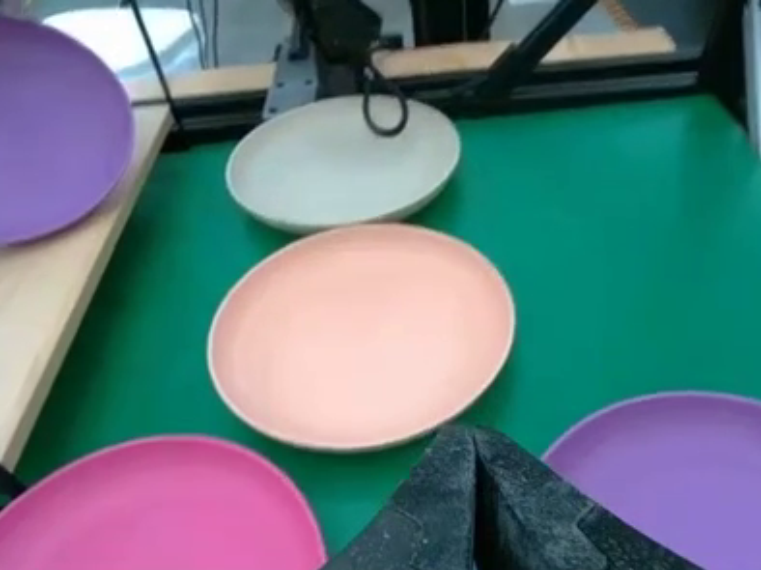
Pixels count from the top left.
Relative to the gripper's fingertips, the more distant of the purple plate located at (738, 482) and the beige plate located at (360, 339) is the beige plate.
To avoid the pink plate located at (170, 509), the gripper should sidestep right.
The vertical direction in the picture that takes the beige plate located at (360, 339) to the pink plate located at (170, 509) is down.
